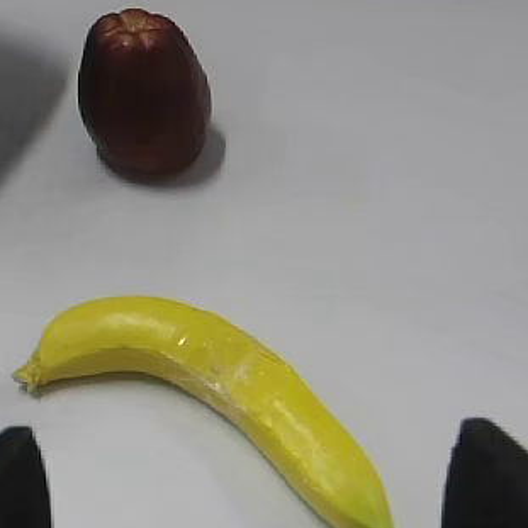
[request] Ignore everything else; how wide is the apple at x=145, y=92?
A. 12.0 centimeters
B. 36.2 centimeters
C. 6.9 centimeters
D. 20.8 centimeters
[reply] C
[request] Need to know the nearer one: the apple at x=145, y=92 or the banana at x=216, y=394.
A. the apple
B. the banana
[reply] B
